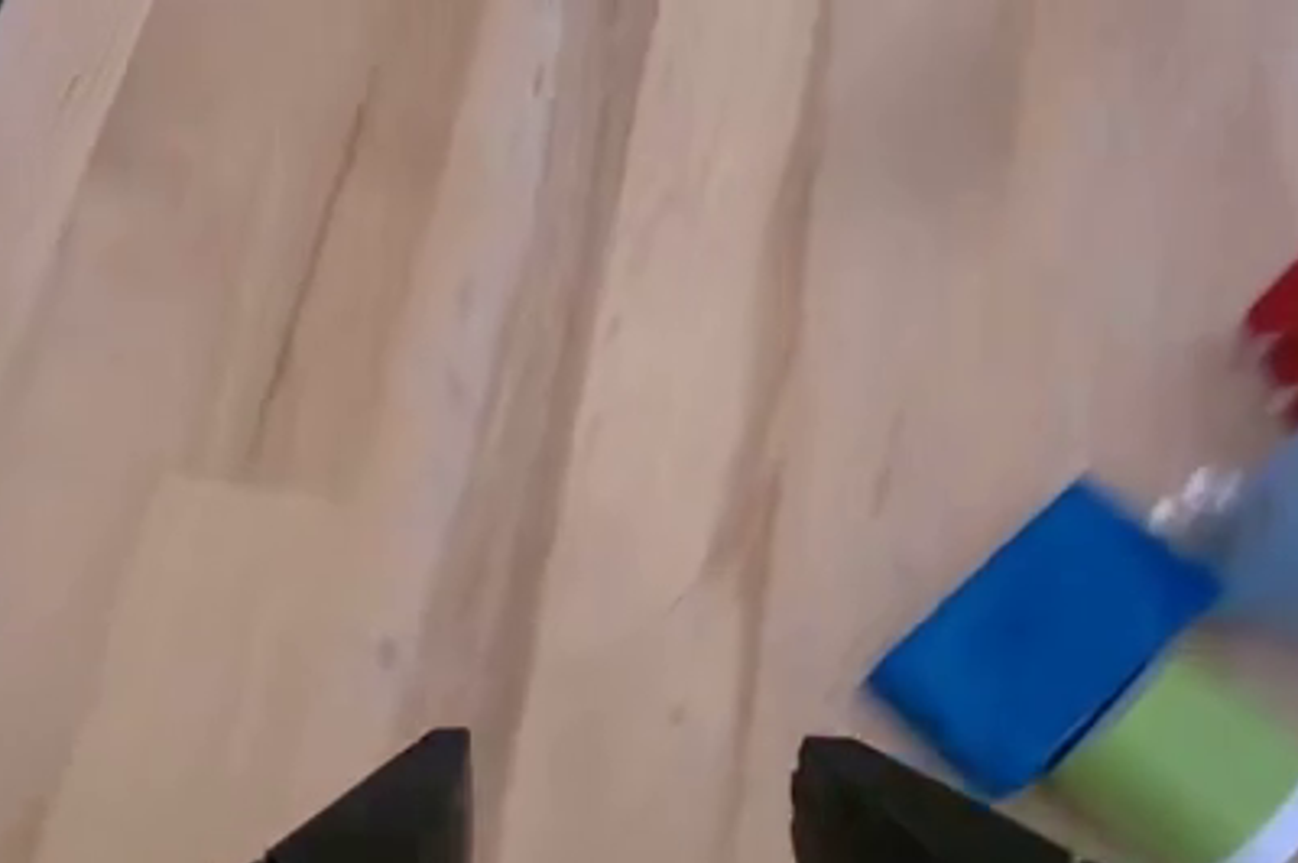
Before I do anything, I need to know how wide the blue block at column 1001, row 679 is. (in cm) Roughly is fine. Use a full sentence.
The real width of the blue block at column 1001, row 679 is roughly 3 cm.
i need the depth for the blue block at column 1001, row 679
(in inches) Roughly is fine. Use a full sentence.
From the viewpoint of this photo, the blue block at column 1001, row 679 is 8 in away.
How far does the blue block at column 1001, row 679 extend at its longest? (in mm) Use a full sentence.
Along its longest axis, the blue block at column 1001, row 679 measures 60 mm.
